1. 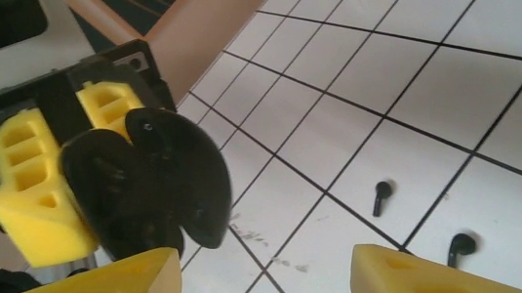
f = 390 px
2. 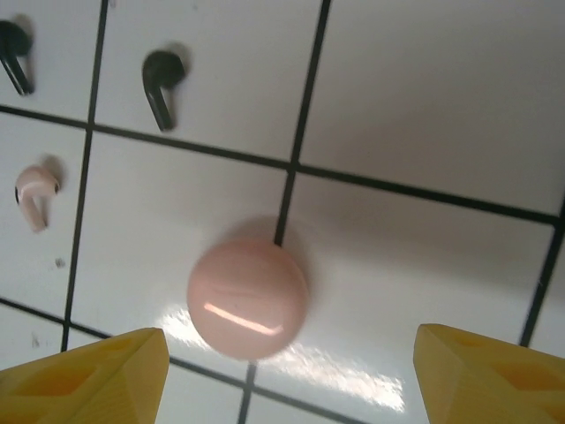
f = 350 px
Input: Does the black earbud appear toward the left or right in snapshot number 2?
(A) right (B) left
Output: B
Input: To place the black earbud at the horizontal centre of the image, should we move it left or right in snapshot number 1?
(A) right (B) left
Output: B
